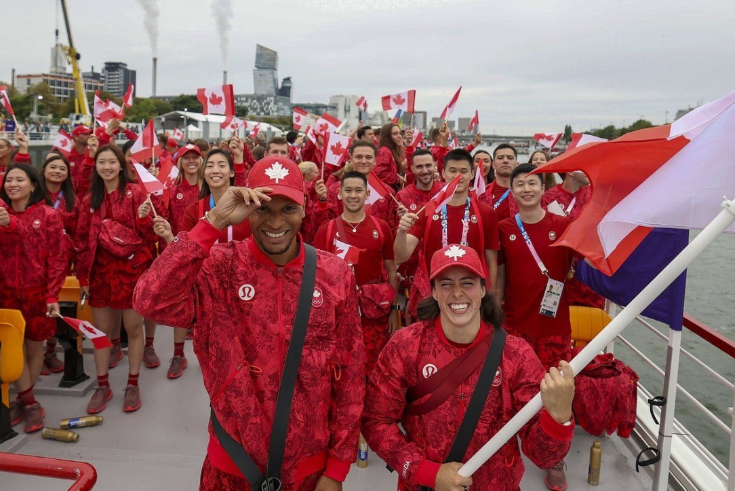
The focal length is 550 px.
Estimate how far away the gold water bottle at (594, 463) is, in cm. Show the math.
Endpoints: (597, 440), (592, 485)
Actual size ≈ 28.6 cm
Size in the image = √((597 - 592)² + (485 - 440)²) = 45 px
Depth = focal length · actual size / size in the image = 550 · 28.6 / 45 = 349.6 cm
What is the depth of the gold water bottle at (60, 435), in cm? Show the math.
Endpoints: (40, 432), (79, 438)
Actual size ≈ 27.5 cm
Size in the image = √((79 - 40)² + (438 - 432)²) = 39 px
Depth = focal length · actual size / size in the image = 550 · 27.5 / 39 = 387.8 cm
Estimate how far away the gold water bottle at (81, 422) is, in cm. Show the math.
Endpoints: (59, 425), (103, 419)
Actual size ≈ 32.3 cm
Size in the image = √((103 - 59)² + (425 - 419)²) = 44 px
Depth = focal length · actual size / size in the image = 550 · 32.3 / 44 = 403.8 cm
